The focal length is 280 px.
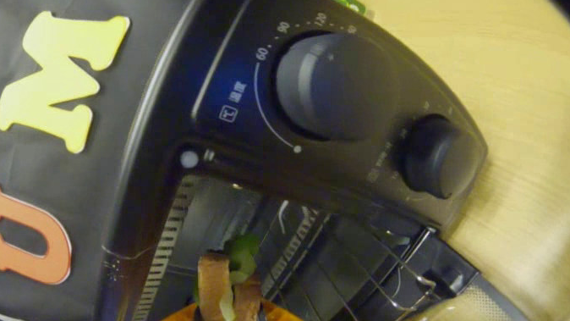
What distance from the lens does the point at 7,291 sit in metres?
0.45

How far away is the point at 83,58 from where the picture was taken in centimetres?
44.7

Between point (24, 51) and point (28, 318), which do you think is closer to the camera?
point (24, 51)

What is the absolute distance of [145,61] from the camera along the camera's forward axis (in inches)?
19.00

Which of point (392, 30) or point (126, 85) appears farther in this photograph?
point (126, 85)

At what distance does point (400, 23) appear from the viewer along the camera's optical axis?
25.6 centimetres

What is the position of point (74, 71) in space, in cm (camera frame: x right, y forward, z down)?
(-43.2, 44.8, -25.0)

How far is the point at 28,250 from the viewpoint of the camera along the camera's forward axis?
1.544ft

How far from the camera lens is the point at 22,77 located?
0.41 meters

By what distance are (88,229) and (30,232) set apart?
7.83 inches

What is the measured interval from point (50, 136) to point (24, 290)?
0.59 m

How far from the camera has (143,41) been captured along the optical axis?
0.47 meters

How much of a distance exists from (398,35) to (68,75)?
0.62m

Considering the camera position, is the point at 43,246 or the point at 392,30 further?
the point at 43,246

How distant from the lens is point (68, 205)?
492mm

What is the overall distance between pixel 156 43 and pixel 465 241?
1.959ft

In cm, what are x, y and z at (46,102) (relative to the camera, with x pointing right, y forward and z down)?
(-51.4, 44.3, -18.4)
